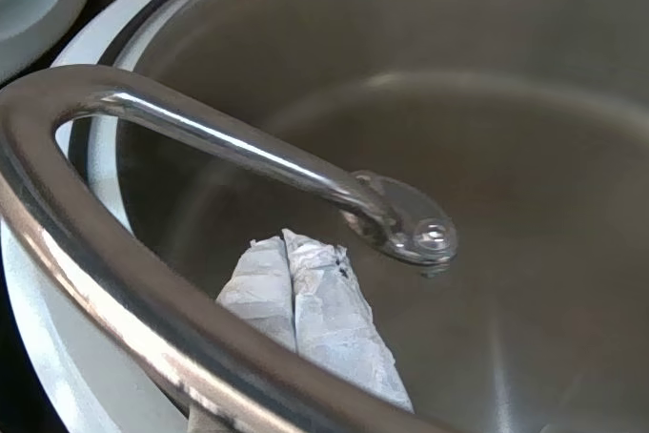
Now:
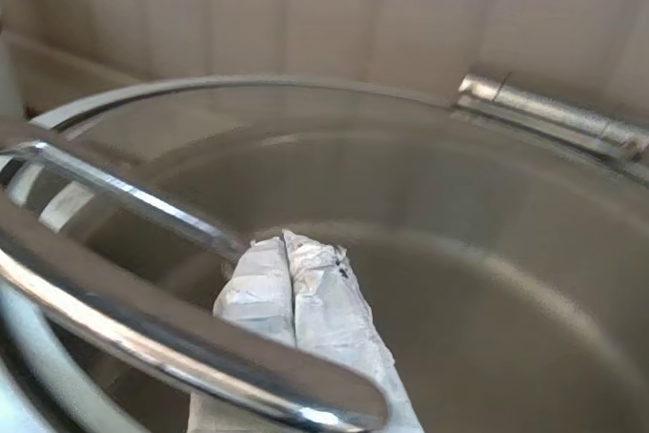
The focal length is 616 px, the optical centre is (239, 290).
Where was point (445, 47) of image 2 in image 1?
out of view
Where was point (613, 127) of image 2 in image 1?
out of view
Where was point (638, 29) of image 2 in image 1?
out of view
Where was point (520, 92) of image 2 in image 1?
out of view
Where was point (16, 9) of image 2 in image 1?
out of view
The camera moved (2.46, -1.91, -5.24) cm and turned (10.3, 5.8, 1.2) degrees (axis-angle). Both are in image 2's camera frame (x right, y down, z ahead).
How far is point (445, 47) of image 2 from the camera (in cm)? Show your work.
In image 1: out of view, so can't triangulate
Depth: about 42.0 cm
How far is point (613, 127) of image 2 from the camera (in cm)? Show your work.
In image 1: out of view, so can't triangulate
Depth: about 35.1 cm
